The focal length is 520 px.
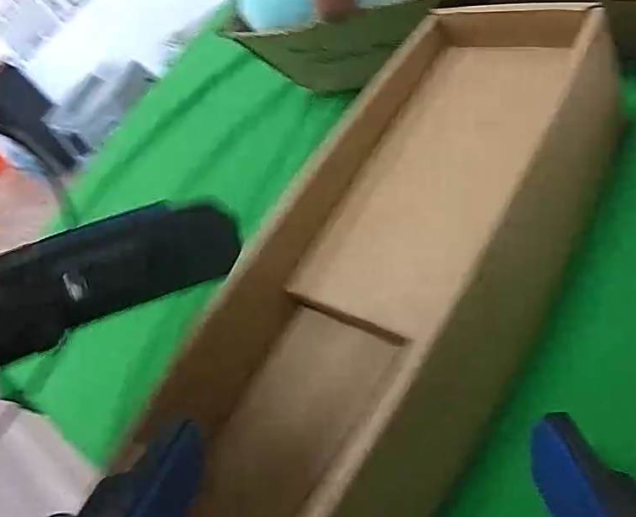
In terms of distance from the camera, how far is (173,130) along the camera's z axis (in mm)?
446

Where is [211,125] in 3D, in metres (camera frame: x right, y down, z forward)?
(-0.086, -0.106, 0.400)

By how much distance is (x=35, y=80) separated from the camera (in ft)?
9.652

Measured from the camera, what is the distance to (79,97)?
2445 millimetres

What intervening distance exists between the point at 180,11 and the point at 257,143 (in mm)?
1933

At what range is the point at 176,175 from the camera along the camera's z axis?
15.14 inches

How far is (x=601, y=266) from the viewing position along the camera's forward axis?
17.3 cm

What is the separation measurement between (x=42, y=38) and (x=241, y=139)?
114.52 inches

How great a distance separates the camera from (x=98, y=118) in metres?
1.979

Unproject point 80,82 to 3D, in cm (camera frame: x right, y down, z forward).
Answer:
(-134.2, -98.6, 257.5)

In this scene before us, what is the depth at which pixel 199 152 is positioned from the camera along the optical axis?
1.263 ft

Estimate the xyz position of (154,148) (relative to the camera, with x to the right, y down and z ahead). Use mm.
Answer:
(-149, -100, 448)

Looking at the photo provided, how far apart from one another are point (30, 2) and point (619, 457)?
10.018 ft

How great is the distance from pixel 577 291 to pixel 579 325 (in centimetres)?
1.4

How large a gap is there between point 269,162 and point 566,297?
0.199 meters

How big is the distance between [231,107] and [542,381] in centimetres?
32.3

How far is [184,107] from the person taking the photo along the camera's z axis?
0.467 m

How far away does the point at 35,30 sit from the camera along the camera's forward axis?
8.115 feet
